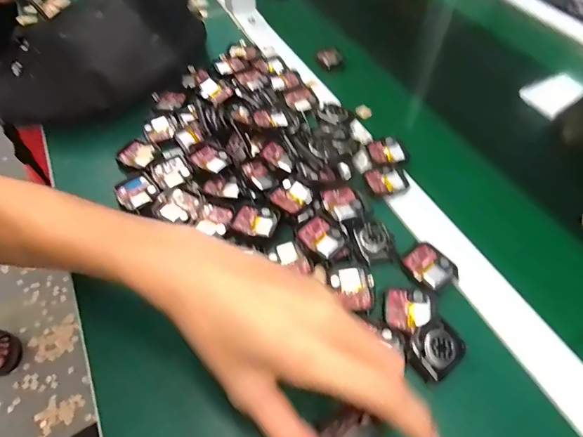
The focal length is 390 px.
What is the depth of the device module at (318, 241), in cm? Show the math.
Opposite edges: (301, 224), (344, 255)
Real size ≈ 4.7 cm
Size in pixels = sqrt((344 - 301)^2 + (255 - 224)^2) = 53 px
Distance = focal length * real size / size in pixels = 390 * 4.7 / 53 = 34.6 cm
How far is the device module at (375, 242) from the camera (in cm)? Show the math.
Opposite edges: (365, 221), (382, 261)
Real size ≈ 4.0 cm
Size in pixels = sqrt((382 - 365)^2 + (261 - 221)^2) = 43 px
Distance = focal length * real size / size in pixels = 390 * 4.0 / 43 = 36.3 cm
